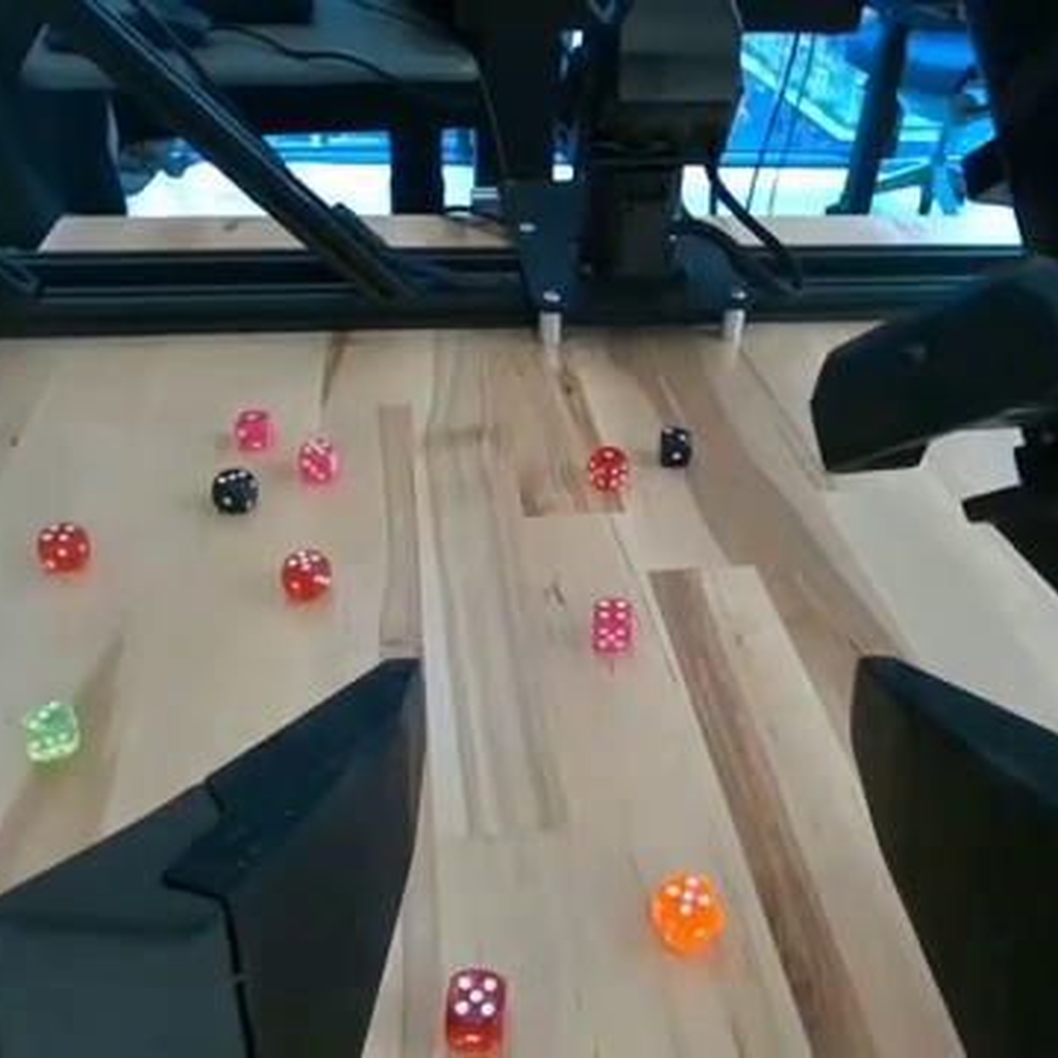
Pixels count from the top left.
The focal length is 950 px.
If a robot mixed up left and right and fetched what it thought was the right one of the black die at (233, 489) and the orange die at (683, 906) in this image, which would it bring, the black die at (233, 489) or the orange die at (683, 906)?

the black die

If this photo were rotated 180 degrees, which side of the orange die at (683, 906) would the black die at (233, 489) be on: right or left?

right

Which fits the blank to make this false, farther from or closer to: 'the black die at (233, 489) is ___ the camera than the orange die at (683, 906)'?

closer to

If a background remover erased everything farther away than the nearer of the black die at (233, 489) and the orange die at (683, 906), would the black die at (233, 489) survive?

no

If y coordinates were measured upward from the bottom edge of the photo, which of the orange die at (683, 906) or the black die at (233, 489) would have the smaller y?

the orange die

